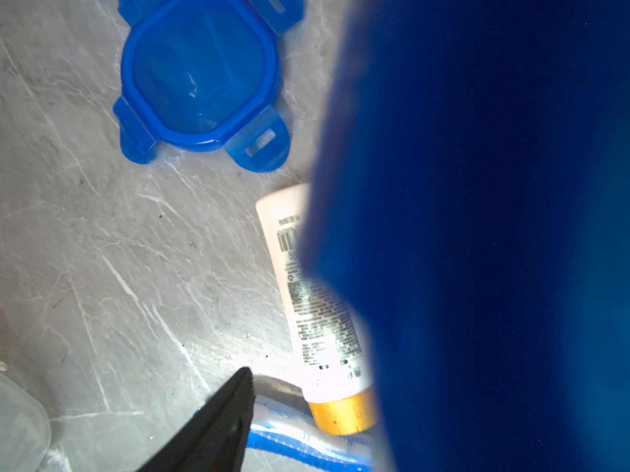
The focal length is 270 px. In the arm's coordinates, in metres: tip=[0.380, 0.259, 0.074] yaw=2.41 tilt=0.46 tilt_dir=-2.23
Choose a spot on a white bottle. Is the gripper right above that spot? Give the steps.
White bottle: pixel (325, 333)
Spot straight below the gripper: (356, 339)
Offset right in the picture ≈ -0.015 m
Offset up in the picture ≈ 0.004 m
Picture right, in the arm's axes = (cos(yaw), sin(yaw)) = (cos(2.41), sin(2.41)) = (-0.744, 0.668)
Picture up, in the arm's axes = (-sin(yaw), cos(yaw)) = (-0.668, -0.744)
Move = offset right * picture right + offset up * picture up = -0.015 * (-0.744, 0.668) + 0.004 * (-0.668, -0.744) = (0.008, -0.013) m
Goal = tip + move = (0.380, 0.259) + (0.008, -0.013) = (0.388, 0.246) m
Distance to move = sqrt(0.008^2 + (-0.013)^2) = 0.015 m
Lined up (within 0.02 m)? 0.015 < 0.02, so yes
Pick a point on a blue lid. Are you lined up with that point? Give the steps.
Blue lid: pixel (201, 72)
Spot straight below the gripper: (356, 339)
Offset right in the picture ≈ -0.086 m
Offset up in the picture ≈ 0.131 m
Picture right, in the arm's axes = (cos(yaw), sin(yaw)) = (cos(2.41), sin(2.41)) = (-0.744, 0.668)
Picture up, in the arm's axes = (-sin(yaw), cos(yaw)) = (-0.668, -0.744)
Move = offset right * picture right + offset up * picture up = -0.086 * (-0.744, 0.668) + 0.131 * (-0.668, -0.744) = (-0.024, -0.155) m
Goal = tip + move = (0.380, 0.259) + (-0.024, -0.155) = (0.356, 0.104) m
Distance to move = sqrt((-0.024)^2 + (-0.155)^2) = 0.157 m
Lined up (within 0.02 m)? 0.157 >= 0.02, so no
